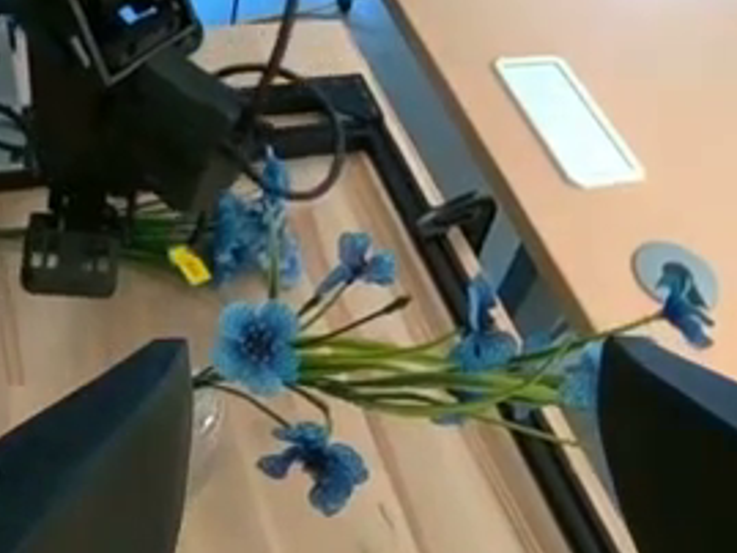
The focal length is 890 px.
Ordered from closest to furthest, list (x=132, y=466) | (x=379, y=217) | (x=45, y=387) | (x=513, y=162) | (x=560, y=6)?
(x=132, y=466) < (x=45, y=387) < (x=379, y=217) < (x=513, y=162) < (x=560, y=6)

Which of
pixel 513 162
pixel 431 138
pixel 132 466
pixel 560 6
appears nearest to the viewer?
pixel 132 466

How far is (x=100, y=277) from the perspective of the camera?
0.52m

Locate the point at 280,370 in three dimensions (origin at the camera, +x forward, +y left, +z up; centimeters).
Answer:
(34.4, 3.4, -3.6)

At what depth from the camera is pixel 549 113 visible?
88.0 centimetres

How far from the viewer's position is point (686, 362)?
9.9cm

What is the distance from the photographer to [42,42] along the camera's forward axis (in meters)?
0.44

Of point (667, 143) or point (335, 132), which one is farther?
point (667, 143)

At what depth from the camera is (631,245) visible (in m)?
0.78

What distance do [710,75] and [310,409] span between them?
64.2cm

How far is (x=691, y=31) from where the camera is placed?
1040 millimetres

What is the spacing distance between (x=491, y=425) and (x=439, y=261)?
0.14 meters

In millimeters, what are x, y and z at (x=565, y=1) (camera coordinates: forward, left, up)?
(1031, -228, 321)

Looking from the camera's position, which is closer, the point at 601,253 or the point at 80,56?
the point at 80,56

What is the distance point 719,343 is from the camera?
730mm

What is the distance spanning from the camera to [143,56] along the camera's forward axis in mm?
443

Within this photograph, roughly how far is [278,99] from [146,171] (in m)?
0.32

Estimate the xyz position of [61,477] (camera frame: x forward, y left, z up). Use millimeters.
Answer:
(69, 24, -16)

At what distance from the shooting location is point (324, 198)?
74.0 centimetres

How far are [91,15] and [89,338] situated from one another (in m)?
0.26

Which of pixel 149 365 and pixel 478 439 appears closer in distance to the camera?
pixel 149 365

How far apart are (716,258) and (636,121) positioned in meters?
0.18

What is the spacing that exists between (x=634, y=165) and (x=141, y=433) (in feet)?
2.72
